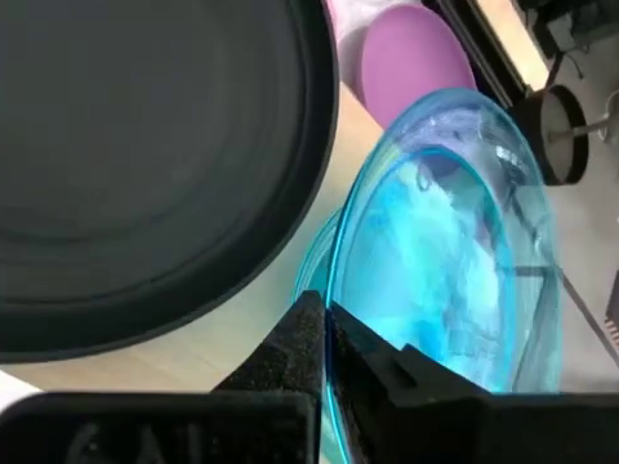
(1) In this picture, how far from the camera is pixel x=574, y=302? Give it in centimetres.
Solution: The depth is 249.7 centimetres.
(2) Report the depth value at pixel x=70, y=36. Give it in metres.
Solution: Its depth is about 0.129 metres.
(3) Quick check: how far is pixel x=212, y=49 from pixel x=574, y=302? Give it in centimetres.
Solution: About 284.3 centimetres apart.
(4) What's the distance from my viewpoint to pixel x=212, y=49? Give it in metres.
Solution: 0.157 metres, roughly.
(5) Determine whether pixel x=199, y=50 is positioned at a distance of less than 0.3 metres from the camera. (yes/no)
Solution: yes
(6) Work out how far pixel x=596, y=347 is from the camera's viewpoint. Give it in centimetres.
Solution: 263.8 centimetres or so.
